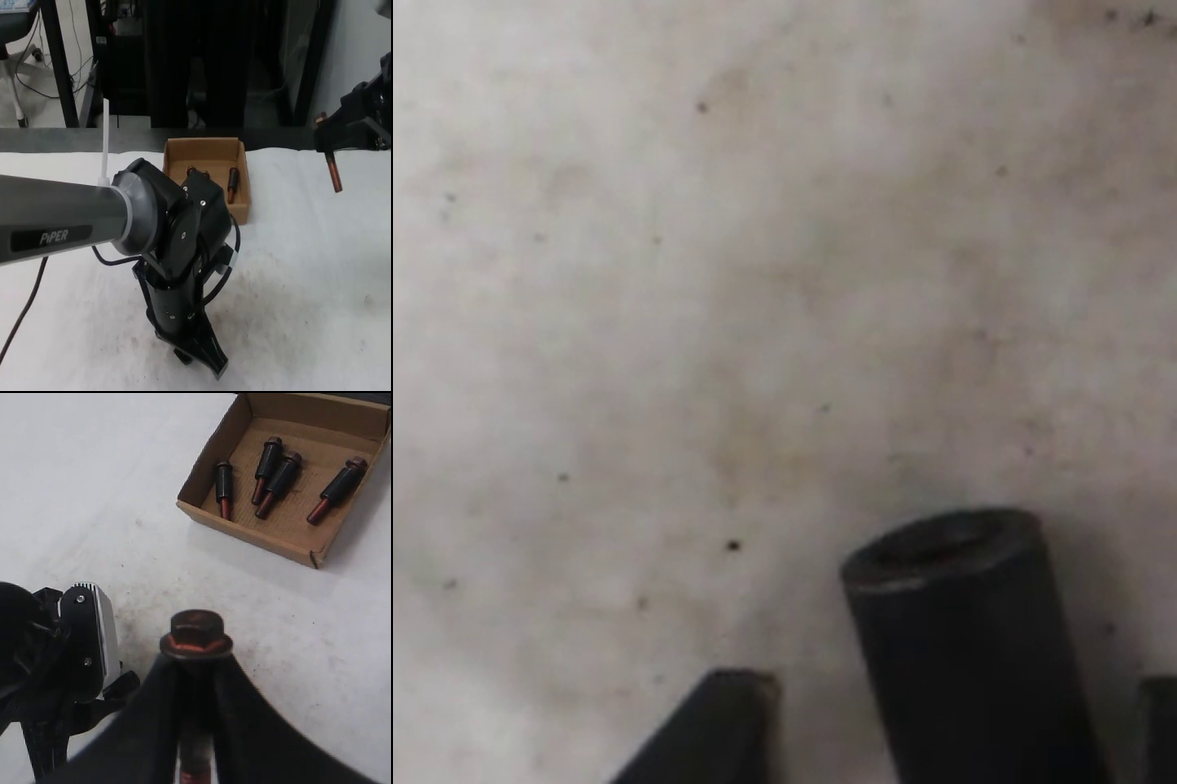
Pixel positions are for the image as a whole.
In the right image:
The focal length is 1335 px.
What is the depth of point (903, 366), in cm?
11.9
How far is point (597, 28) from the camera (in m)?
0.11
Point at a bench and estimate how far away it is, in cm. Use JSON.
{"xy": [467, 199], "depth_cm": 11.8}
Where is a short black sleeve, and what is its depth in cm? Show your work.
Location: (977, 755)
Edge pixels: (892, 758), (1088, 705)
Size in the image = sqrt((1088 - 892)^2 + (758 - 705)^2) = 203 px
Actual size: about 1.8 cm
Depth = focal length * actual size / size in the image = 1335 * 1.8 / 203 = 11.8 cm
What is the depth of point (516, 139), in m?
0.12
